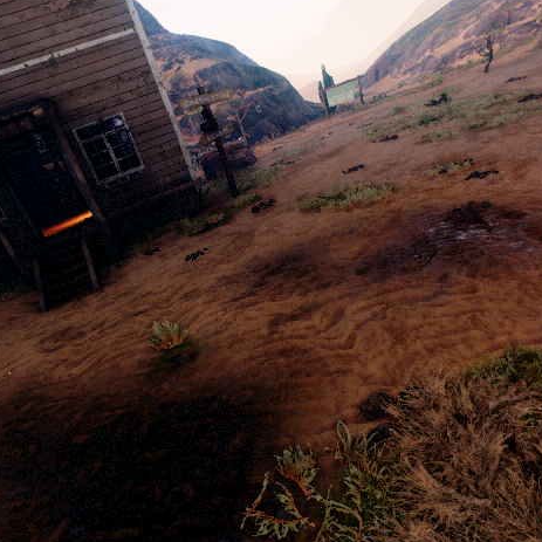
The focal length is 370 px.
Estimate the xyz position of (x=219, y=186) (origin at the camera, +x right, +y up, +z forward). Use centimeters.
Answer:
(-214, 334, 1530)

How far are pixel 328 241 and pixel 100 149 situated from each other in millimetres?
13774

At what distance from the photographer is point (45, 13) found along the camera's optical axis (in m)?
9.21

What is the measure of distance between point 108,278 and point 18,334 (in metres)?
2.25

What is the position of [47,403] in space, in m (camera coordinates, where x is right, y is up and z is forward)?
(-2.61, -1.55, 4.03)

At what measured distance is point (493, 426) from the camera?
74.3 inches

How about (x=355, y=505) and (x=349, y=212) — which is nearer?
(x=355, y=505)

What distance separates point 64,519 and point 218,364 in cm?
185

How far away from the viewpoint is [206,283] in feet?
19.8

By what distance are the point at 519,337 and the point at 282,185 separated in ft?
30.0

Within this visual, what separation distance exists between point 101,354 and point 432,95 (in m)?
22.9

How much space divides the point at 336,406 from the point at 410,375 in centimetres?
63

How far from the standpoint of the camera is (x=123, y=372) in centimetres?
421

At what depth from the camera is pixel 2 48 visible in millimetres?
9028

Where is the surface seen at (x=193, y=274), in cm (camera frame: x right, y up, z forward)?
(-143, -8, 676)

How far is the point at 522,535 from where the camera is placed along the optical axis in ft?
5.10

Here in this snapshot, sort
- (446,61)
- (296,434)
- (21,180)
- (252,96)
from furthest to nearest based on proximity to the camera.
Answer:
(446,61), (252,96), (21,180), (296,434)

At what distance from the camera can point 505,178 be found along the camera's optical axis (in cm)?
659

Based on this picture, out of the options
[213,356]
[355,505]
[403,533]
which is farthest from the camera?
[213,356]

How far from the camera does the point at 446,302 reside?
12.5 feet

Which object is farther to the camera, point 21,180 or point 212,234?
point 21,180

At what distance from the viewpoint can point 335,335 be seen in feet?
12.2

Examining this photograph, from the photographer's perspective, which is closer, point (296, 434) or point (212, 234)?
point (296, 434)
